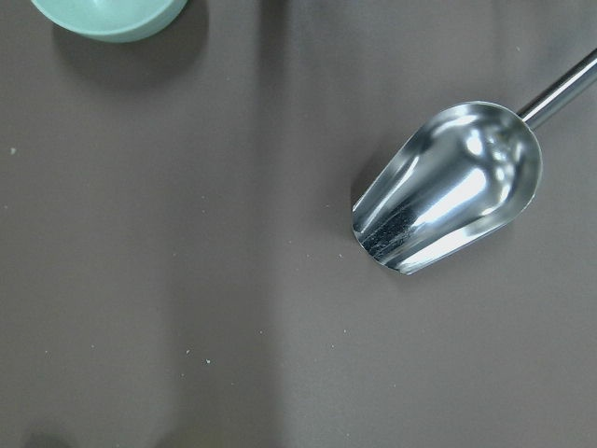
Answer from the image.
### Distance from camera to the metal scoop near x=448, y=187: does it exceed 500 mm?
Nope

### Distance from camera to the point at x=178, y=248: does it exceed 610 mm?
Nope

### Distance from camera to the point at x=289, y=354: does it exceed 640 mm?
Nope

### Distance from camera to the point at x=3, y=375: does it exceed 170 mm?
Yep

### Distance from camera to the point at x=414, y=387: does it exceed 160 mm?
Yep

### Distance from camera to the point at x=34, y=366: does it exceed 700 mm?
Nope

